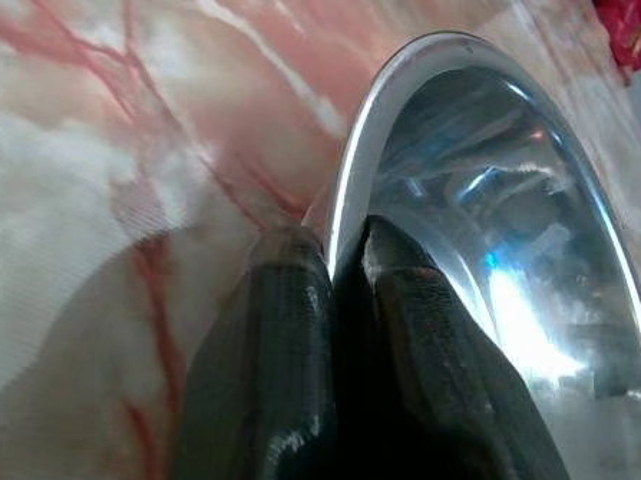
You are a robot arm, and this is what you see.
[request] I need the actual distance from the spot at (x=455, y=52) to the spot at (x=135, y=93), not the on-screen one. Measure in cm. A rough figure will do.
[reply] 8 cm
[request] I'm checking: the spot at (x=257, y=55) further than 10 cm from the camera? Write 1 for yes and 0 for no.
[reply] 1
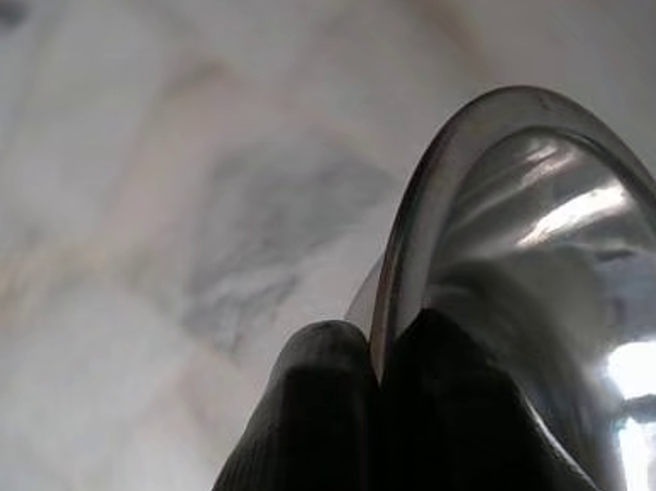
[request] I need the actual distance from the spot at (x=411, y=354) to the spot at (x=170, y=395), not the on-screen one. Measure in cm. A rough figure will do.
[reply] 72 cm
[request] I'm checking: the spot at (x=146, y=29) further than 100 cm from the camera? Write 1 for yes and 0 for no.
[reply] 0
